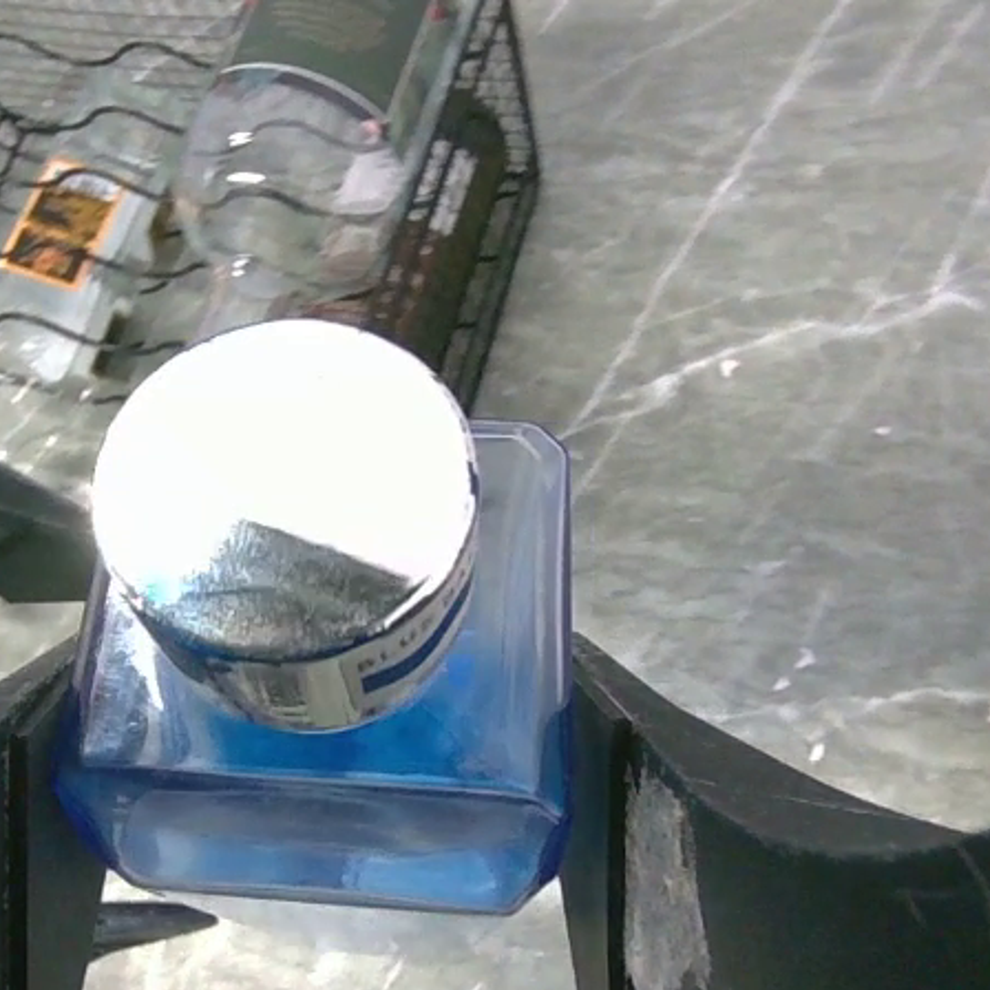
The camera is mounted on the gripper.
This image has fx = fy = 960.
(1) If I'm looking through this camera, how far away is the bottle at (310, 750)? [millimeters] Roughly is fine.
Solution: In camera coordinates, the bottle at (310, 750) has a depth of 104 mm.
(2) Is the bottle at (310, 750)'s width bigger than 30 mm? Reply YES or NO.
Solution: YES.
